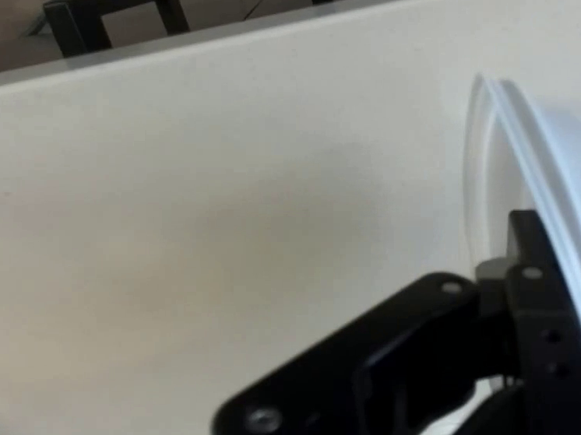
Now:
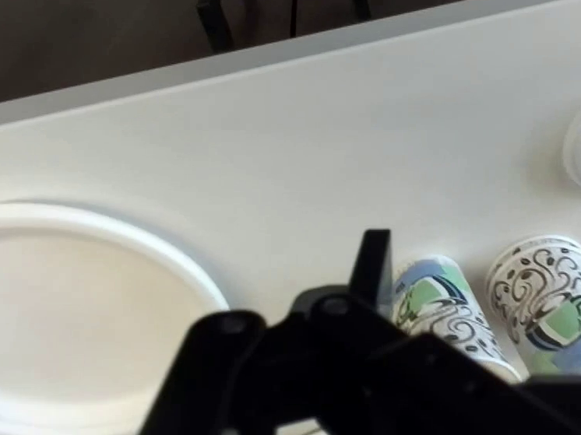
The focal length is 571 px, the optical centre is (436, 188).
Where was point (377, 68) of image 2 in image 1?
[344, 71]
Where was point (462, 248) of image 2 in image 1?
hidden
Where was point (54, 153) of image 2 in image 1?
out of view
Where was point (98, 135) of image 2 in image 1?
out of view
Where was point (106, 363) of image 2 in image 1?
out of view
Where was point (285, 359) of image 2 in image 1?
on the gripper
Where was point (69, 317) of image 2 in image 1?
out of view
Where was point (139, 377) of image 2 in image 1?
out of view
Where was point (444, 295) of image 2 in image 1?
out of view
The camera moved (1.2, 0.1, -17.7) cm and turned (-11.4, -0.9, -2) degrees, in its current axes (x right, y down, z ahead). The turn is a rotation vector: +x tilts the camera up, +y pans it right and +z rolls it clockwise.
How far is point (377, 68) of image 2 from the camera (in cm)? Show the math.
Same point in image 1: (344, 71)
Lens distortion: small
Corrected for the turn = (344, 71) rotated by (11.4, 0.9, 2) degrees = (354, -57)
Disparity in y = -57 - 68 = -125 px
Pixels from centre = -57 - 188 = -245 px
Depth = (focal length · move down - pixels from centre · move ahead) / disparity = (571 · 0.1 - (-245) · (-17.7)) / (-125) = (57.1 - 4336.5) / (-125) = -4279.4 / (-125) = 34.2 cm
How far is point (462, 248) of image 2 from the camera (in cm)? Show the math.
Same point in image 1: hidden, so can't triangulate
Estimated depth ≈ 43.2 cm
